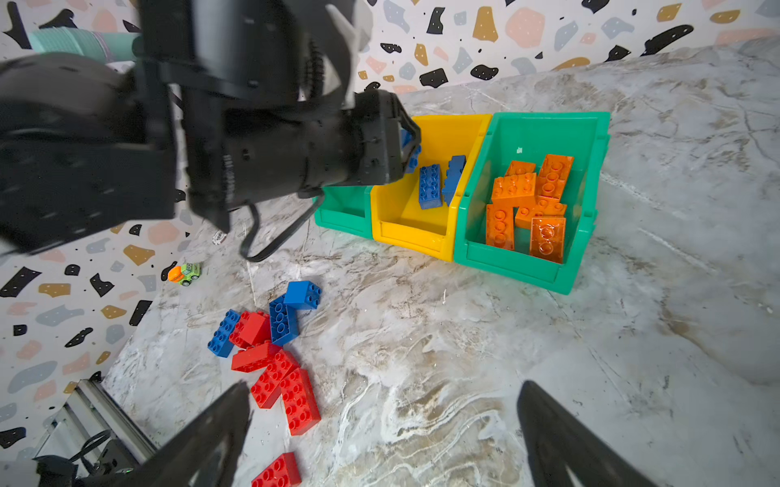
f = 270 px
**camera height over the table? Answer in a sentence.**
It's 0.333 m up.

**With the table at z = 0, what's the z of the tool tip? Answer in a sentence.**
The drop is 0.233 m.

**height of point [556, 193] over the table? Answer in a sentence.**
Its height is 0.021 m.

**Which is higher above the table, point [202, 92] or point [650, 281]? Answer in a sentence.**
Point [202, 92] is higher.

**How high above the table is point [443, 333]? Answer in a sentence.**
It's 0.000 m up.

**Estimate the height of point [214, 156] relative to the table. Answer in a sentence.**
It's 0.276 m up.

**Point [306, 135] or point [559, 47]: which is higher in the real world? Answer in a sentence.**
It's point [306, 135].

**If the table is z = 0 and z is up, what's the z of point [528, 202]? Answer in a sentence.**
Its height is 0.034 m.

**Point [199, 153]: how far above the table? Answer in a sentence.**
It's 0.279 m up.

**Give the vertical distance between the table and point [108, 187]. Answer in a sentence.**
Its height is 0.296 m.

